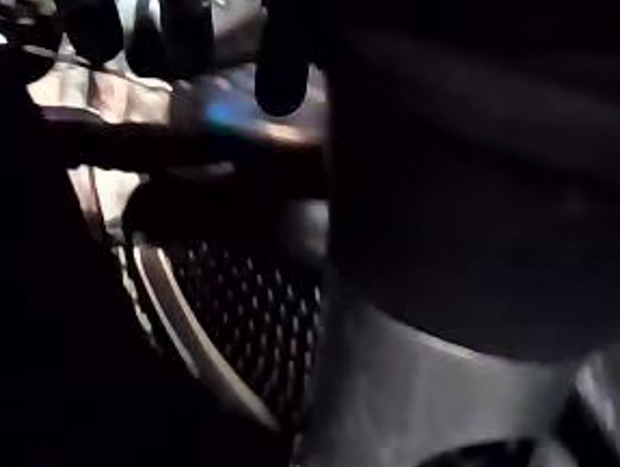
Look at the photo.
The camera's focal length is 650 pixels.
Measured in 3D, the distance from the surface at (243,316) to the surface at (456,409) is 45 cm.
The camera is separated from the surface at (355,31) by 5 cm.
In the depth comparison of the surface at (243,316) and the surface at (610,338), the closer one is the surface at (610,338).
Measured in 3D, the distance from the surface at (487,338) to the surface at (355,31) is 3 cm.
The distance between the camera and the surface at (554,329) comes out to 7 cm.
